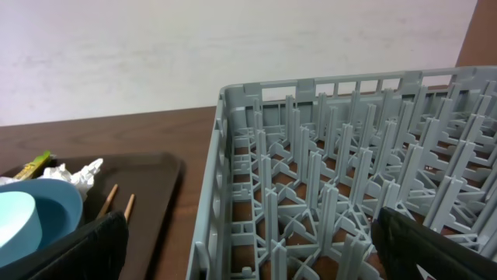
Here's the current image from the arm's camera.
Does shifting the gripper rightward move it away from the small pale blue-white bowl at 28,226?
(a) No
(b) Yes
-> b
The small pale blue-white bowl at 28,226 remains still. In the picture, must the brown tray at 144,173 travel down or up to get to it?
(a) down
(b) up
-> a
to bring the small pale blue-white bowl at 28,226 to the brown tray at 144,173, closer to camera or farther from camera?
(a) farther
(b) closer
-> a
